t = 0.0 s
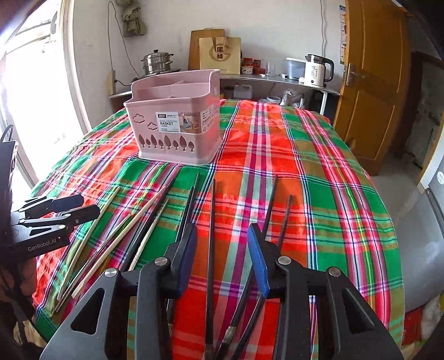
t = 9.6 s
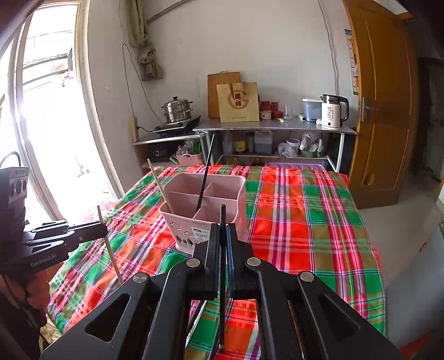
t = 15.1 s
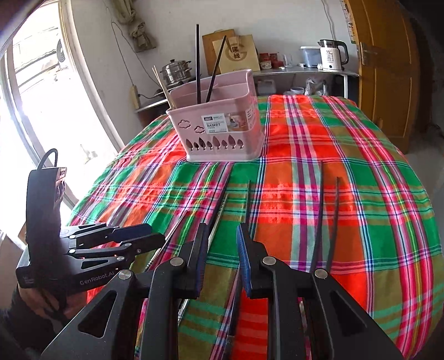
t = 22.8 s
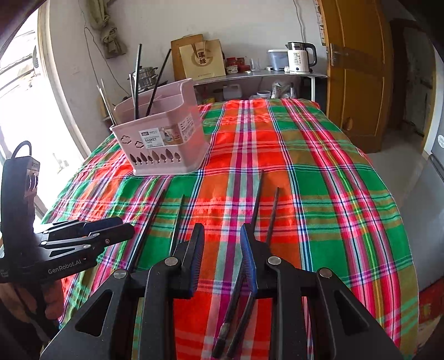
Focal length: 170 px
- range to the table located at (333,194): 18.7 cm
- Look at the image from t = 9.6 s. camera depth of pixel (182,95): 152.8 cm
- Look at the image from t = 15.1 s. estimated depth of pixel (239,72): 26.0 cm
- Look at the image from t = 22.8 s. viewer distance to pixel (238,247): 16.9 cm
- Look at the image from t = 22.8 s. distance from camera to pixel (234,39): 107.0 cm
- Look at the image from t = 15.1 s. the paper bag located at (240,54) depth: 100.1 cm
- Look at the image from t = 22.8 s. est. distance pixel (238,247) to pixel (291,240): 5.6 cm
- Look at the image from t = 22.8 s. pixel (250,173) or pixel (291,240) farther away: pixel (250,173)
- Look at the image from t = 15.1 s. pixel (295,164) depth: 23.9 cm
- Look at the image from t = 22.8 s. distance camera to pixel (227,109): 48.2 cm
